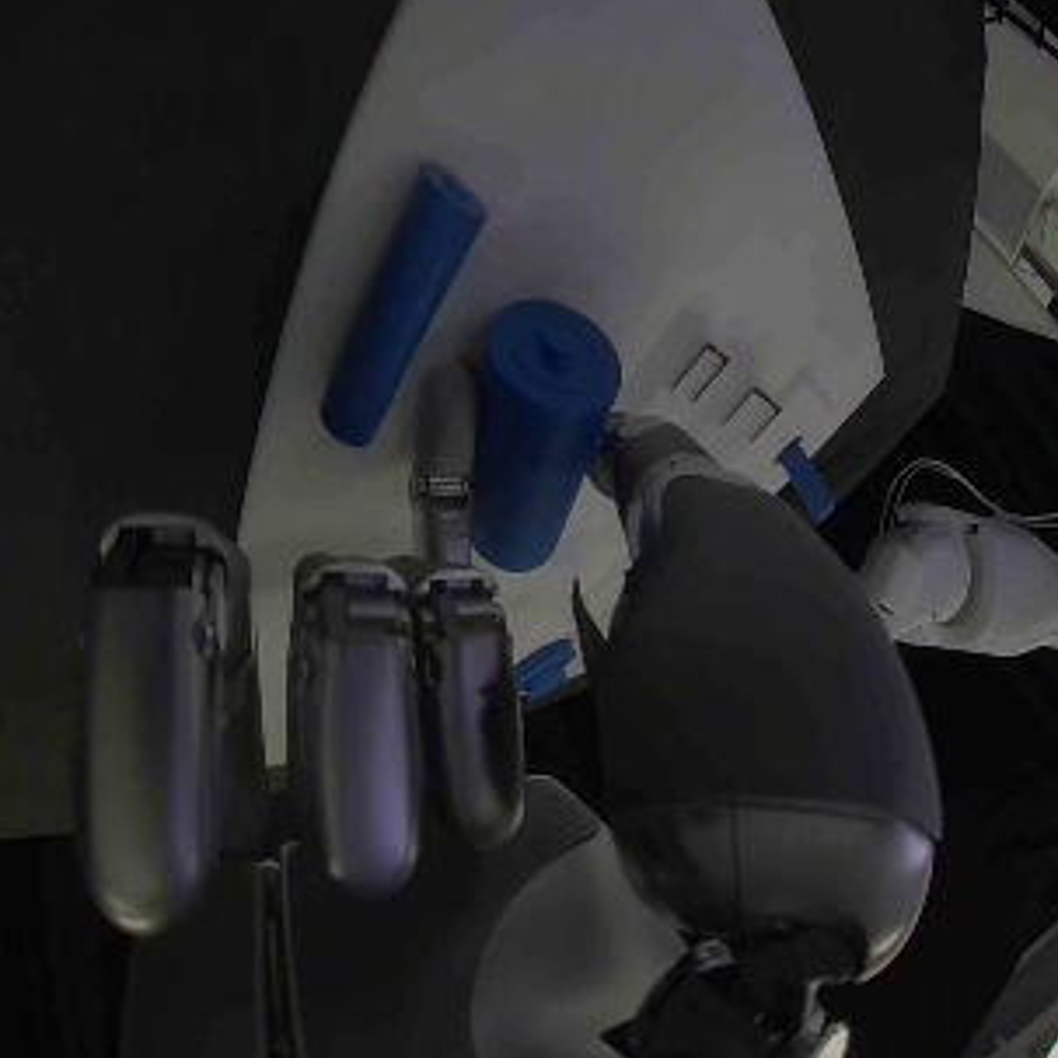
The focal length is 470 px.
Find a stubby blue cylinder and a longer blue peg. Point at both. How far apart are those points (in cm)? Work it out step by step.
Stubby blue cylinder: pixel (539, 427), depth: about 10.4 cm
Longer blue peg: pixel (399, 302), depth: about 8.1 cm
Difference across the image: about 3.1 cm
Depth difference = 10.4 - 8.1 = 2.3 cm
Total distance = sqrt(difference across the image^2 + depth difference^2) = sqrt(3.1^2 + 2.3^2) = 3.9 cm
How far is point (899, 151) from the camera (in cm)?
13.2
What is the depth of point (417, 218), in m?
0.075
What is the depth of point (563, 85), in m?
0.079
